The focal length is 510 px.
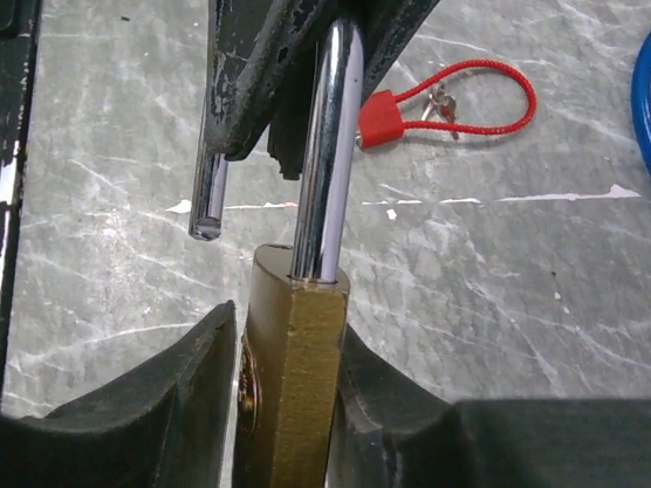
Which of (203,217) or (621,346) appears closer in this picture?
(203,217)

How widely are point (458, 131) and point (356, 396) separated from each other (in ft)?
1.058

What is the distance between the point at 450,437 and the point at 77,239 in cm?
35.0

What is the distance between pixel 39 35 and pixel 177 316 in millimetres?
246

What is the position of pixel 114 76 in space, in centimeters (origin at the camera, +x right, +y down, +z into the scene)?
(-15.7, -12.4, 37.0)

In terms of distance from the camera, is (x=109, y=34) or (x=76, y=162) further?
(x=109, y=34)

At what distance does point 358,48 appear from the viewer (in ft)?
0.268

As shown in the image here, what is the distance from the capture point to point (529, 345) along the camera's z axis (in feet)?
1.101

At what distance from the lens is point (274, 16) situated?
78mm

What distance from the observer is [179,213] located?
0.344 meters

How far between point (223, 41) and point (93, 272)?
279mm

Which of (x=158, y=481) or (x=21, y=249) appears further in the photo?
(x=21, y=249)

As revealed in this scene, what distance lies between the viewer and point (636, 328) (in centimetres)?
34.4

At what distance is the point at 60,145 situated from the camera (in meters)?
0.352

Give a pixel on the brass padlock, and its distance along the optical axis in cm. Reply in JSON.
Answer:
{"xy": [293, 387], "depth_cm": 7.6}

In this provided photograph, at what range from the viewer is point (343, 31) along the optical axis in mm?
80

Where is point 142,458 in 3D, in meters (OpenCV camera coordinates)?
(-0.021, 0.025, 0.056)

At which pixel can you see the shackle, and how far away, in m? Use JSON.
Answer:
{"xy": [329, 152], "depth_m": 0.080}

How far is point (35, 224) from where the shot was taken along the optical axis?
0.336 meters
